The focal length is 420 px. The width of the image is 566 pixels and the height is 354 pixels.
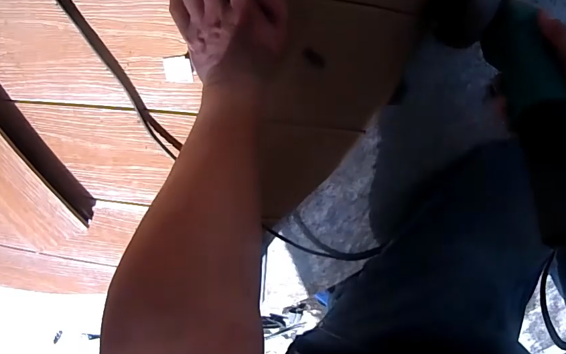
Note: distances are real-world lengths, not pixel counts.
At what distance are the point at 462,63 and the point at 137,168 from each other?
0.423m

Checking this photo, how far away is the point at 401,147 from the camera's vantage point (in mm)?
519

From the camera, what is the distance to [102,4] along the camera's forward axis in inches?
15.02

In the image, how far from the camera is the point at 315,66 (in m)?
0.428

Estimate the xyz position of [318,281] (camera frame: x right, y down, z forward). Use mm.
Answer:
(60, 183, 708)

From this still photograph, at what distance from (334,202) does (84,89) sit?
1.209 feet

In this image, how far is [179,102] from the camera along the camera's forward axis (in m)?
0.456

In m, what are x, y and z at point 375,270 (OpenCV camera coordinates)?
(0.112, 0.116, 0.491)

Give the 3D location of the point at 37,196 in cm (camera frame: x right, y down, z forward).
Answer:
(-35.2, 2.9, 51.6)

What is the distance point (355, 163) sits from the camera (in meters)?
0.545

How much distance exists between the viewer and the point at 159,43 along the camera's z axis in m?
0.411

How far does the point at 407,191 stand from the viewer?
56.8 cm

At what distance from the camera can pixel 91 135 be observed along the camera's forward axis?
489 millimetres

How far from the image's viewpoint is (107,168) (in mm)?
518

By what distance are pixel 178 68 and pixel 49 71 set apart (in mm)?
170
